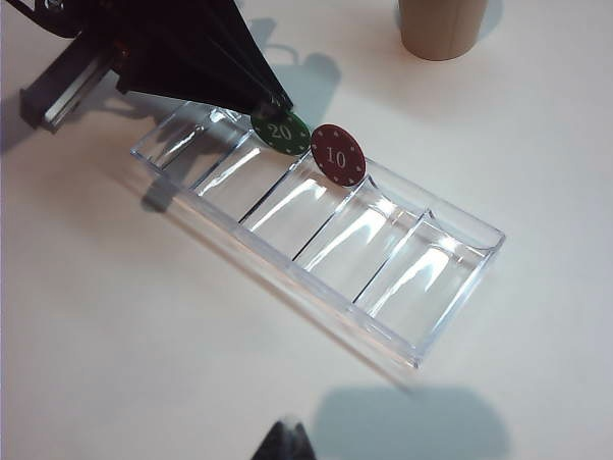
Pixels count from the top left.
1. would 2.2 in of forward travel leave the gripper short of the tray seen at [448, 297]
Yes
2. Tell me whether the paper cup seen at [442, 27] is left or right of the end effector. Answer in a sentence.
Measured against the claw, the paper cup seen at [442, 27] lies right.
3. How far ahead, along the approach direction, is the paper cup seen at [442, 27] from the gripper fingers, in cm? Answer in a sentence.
Projected onto the approach axis, the distance from the fingertips to the paper cup seen at [442, 27] comes to 25.6 cm.
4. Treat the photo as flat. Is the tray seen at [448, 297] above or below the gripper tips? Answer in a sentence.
In the photo, the tray seen at [448, 297] is above the gripper tips.
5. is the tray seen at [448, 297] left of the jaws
No
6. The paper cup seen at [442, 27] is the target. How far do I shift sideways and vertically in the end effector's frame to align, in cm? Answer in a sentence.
It's 7.2 cm right and 4.5 cm up in the gripper's frame.
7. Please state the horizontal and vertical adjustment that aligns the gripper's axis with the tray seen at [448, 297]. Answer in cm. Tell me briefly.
It's 6.6 cm right and 6.6 cm down.
